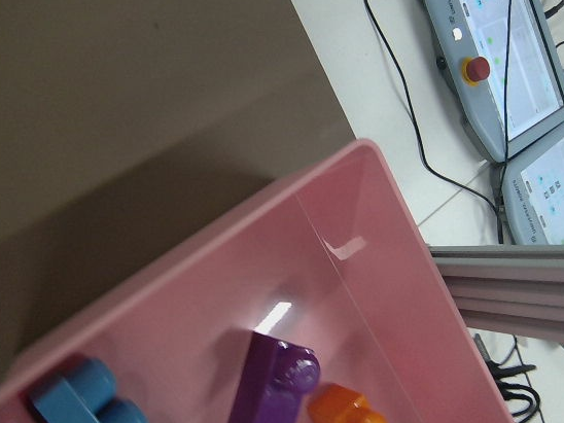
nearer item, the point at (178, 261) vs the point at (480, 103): The point at (178, 261)
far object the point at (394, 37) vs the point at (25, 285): The point at (394, 37)
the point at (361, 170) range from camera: 30.5 cm
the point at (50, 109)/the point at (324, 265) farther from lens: The point at (324, 265)
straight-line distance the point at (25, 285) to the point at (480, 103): 55.3 cm
